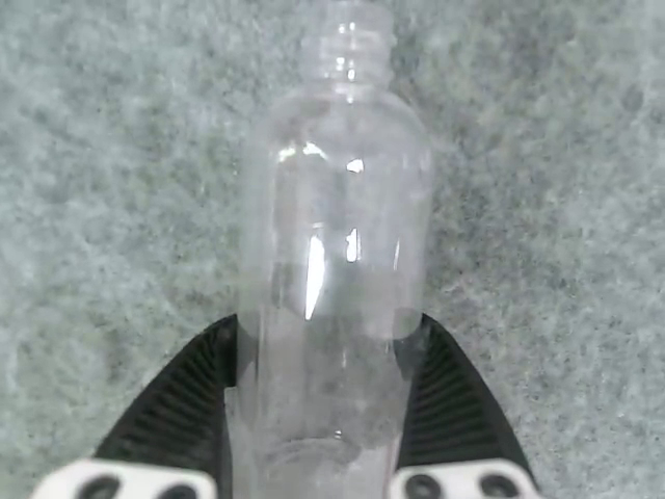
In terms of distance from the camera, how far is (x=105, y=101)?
0.110 metres

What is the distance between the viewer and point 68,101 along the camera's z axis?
10.9 centimetres

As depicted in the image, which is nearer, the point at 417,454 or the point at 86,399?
the point at 417,454

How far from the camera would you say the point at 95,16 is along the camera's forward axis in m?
0.107

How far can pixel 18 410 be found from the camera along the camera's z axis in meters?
0.121

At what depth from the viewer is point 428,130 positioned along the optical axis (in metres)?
0.121

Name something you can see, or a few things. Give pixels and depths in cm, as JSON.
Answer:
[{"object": "uncapped bottle", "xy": [338, 208], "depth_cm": 11.2}]

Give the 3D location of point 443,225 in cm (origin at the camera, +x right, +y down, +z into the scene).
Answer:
(2.7, -0.7, 12.7)

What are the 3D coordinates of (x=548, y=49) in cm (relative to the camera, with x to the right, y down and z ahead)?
(5.3, -5.2, 12.1)

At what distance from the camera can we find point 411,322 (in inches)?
4.73

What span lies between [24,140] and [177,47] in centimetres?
4.2

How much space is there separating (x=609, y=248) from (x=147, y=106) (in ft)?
0.427

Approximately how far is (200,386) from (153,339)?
31mm

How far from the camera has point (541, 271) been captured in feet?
0.442

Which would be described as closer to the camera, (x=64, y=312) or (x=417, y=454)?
(x=417, y=454)

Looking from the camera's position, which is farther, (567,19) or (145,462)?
(567,19)

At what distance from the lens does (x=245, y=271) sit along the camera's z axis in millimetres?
117

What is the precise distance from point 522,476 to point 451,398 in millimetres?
22
